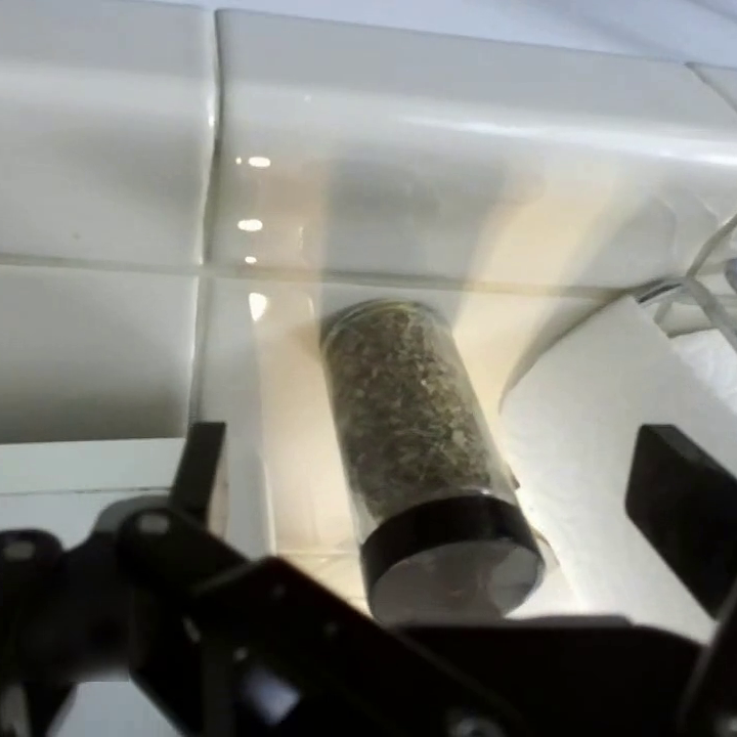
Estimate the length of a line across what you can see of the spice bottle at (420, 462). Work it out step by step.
Physical span: about 4.1 cm
Edges: (346, 477), (493, 449)
Span in pixels = sqrt((493 - 346)^2 + (477 - 449)^2) = 150 px
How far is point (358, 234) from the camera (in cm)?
21.7
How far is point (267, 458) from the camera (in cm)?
28.9
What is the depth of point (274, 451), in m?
0.286
